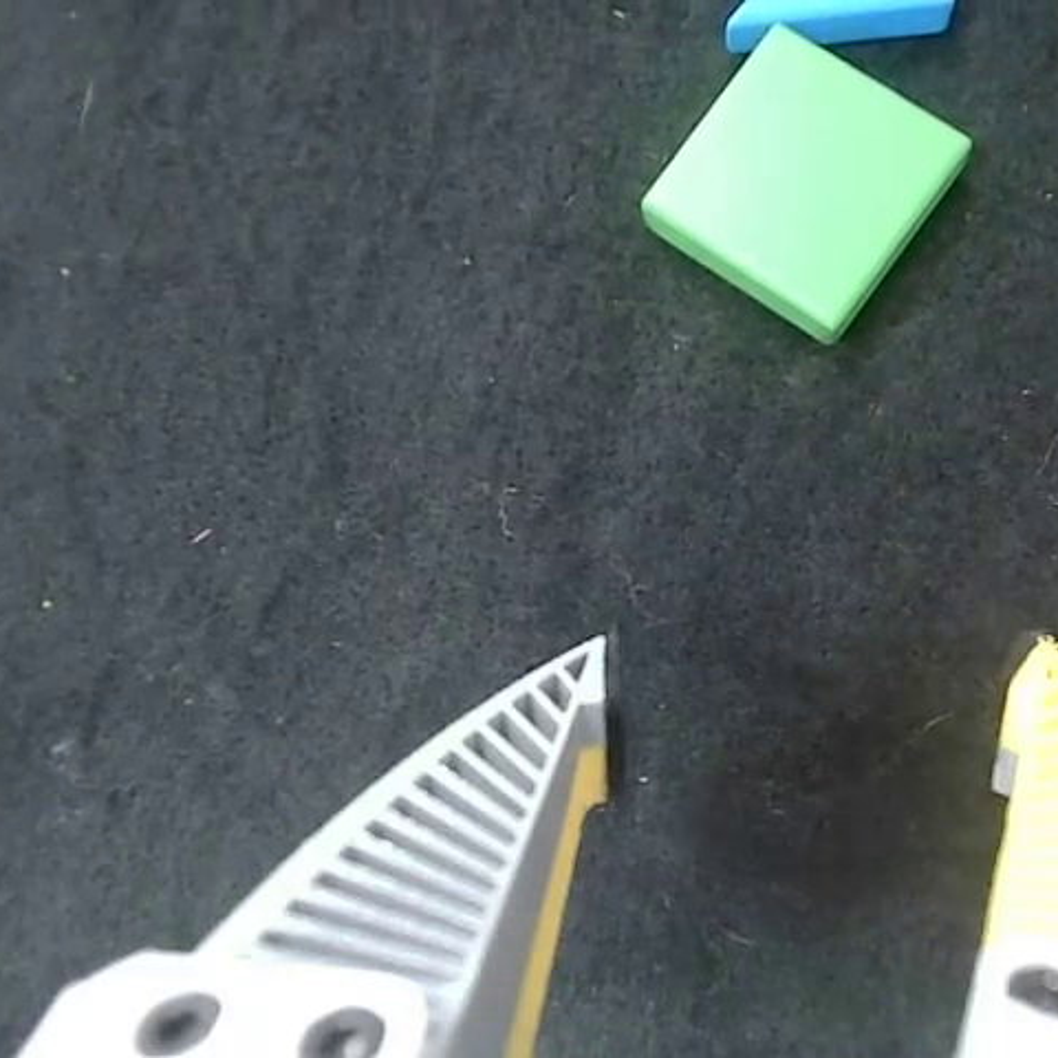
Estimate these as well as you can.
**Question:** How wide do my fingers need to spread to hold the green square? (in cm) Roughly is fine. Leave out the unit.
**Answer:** 4

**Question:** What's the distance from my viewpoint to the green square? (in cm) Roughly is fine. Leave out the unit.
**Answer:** 15

